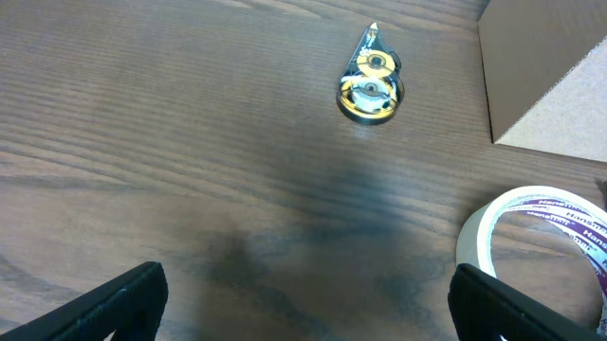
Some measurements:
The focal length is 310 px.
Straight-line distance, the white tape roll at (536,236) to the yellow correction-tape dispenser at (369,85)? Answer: ~14.1 centimetres
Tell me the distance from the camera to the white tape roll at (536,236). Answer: ~18.4 centimetres
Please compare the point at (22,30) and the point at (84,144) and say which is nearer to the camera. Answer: The point at (84,144)
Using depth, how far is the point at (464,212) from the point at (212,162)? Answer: ~16.1 centimetres
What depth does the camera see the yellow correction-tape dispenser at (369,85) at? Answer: ~21.7 centimetres
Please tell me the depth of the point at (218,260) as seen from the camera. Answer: ~17.1 centimetres
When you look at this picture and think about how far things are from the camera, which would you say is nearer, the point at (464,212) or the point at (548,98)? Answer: The point at (548,98)
